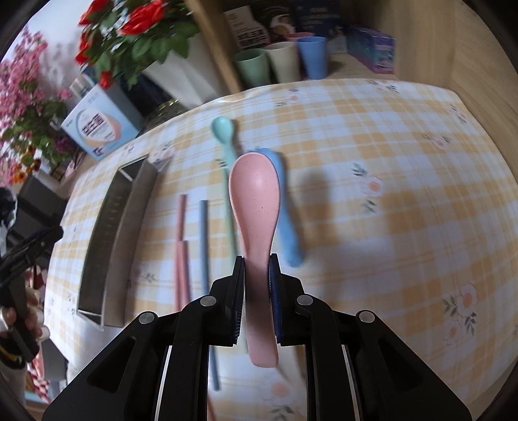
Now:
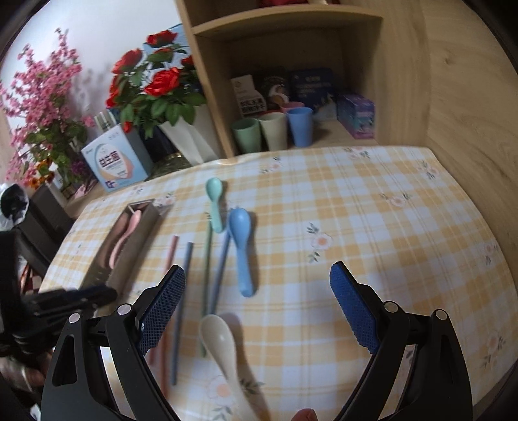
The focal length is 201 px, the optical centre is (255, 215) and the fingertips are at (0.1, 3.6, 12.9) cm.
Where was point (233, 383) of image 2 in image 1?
[293, 378]
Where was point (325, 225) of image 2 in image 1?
[372, 166]
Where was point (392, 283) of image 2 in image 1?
[452, 239]
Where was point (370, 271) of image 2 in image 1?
[430, 224]
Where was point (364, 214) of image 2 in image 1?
[410, 155]
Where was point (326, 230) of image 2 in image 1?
[375, 172]
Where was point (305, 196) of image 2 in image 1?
[339, 131]
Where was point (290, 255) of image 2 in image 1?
[339, 205]
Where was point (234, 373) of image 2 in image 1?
[293, 365]
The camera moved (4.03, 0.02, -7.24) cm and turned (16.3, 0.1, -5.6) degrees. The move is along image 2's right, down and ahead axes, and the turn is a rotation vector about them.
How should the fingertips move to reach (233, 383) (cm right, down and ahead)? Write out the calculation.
Same point in image 1: (293, 378)
Lens distortion: too large to triangulate
Depth ≈ 14.5 cm
Right of the camera ≈ -2.2 cm
Down from the camera ≈ 16.6 cm
Offset = (right, down, depth) − fingertips = (-2.2, 16.6, 14.5) − (0.1, 3.6, 12.9) = (-2.3, 13.0, 1.6) cm
Between the fingers? no
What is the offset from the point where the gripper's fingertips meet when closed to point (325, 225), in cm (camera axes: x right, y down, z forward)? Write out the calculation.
Same point in image 1: (372, 166)
Lens distortion: too large to triangulate
Depth ≈ 29.0 cm
Right of the camera ≈ 10.6 cm
Down from the camera ≈ 1.6 cm
Offset = (right, down, depth) − fingertips = (10.6, 1.6, 29.0) − (0.1, 3.6, 12.9) = (10.5, -2.0, 16.1) cm
Between the fingers? no
